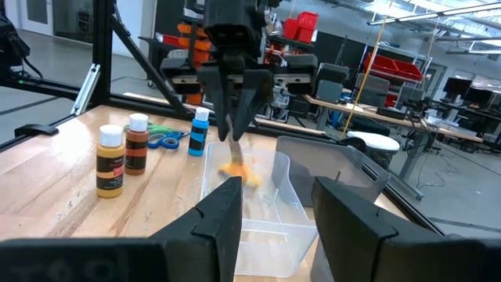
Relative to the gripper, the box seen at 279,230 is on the right.
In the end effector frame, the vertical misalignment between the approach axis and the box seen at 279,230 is 12cm down.
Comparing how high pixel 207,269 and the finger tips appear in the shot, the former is lower.
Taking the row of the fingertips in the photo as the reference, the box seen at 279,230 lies below it.
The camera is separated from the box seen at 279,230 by 26cm.
